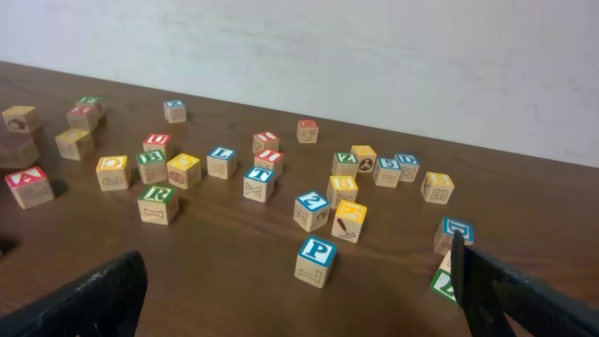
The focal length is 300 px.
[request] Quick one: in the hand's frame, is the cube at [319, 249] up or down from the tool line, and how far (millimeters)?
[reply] 114 mm down
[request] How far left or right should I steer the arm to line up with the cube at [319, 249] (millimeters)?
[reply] 20 mm to the right
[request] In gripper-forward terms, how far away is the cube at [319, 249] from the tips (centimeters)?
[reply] 15.2 cm
